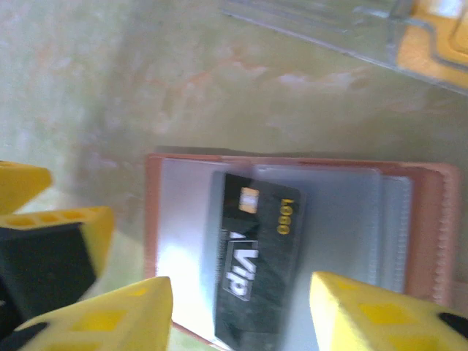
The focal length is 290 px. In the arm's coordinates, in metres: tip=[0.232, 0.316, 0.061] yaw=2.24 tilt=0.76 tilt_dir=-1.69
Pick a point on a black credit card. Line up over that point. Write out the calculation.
Black credit card: at (257, 255)
Spot straight below the gripper: (294, 262)
Error right in the picture ≈ -0.017 m
Error up in the picture ≈ 0.002 m
Picture right, in the arm's axes = (cos(yaw), sin(yaw)) = (cos(2.24), sin(2.24)) = (-0.620, 0.784)
Picture up, in the arm's axes = (-sin(yaw), cos(yaw)) = (-0.784, -0.620)
Move = error right × picture right + error up × picture up = -0.017 × (-0.620, 0.784) + 0.002 × (-0.784, -0.620) = (0.009, -0.015) m
Target = tip + move = (0.232, 0.316) + (0.009, -0.015) = (0.241, 0.301) m
Length of the move = √(0.009² + (-0.015)²) = 0.017 m
Lined up before moving (within 0.02 m)? 0.017 < 0.02, so yes
